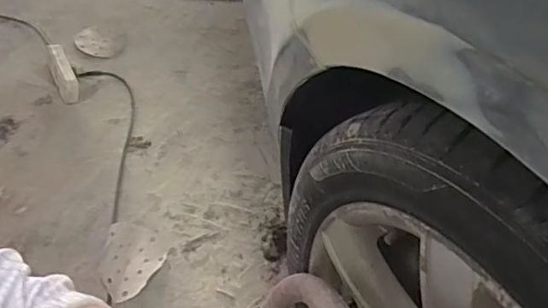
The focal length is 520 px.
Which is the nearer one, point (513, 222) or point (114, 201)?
point (513, 222)

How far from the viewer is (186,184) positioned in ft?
3.556

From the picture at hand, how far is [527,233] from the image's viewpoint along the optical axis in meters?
0.339

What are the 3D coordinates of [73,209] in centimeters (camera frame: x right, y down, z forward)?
(-39.2, 10.4, 105.1)

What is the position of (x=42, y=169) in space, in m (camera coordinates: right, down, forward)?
(-0.489, 0.030, 1.128)

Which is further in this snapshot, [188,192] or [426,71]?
[188,192]

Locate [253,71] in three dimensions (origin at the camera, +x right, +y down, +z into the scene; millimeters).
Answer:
(-52, -213, 1320)

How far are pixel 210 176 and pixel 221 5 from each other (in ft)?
2.087

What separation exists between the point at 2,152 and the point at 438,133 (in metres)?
1.030

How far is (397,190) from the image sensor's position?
45.2cm

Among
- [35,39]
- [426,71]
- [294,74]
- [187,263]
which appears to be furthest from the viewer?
[35,39]

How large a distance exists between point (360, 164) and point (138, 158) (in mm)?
727

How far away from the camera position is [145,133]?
1.167 metres

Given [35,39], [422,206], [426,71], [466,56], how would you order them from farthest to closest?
[35,39], [422,206], [426,71], [466,56]

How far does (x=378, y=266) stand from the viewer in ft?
1.838

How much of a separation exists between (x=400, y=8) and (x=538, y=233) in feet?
0.562

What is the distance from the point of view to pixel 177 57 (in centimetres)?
133.7

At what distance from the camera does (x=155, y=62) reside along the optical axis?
4.182 ft

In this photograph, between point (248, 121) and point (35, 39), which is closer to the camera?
point (248, 121)

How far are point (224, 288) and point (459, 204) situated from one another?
0.642 metres

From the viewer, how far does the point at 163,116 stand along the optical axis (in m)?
1.199

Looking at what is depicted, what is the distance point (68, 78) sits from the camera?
1230mm

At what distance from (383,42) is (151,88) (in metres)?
0.962
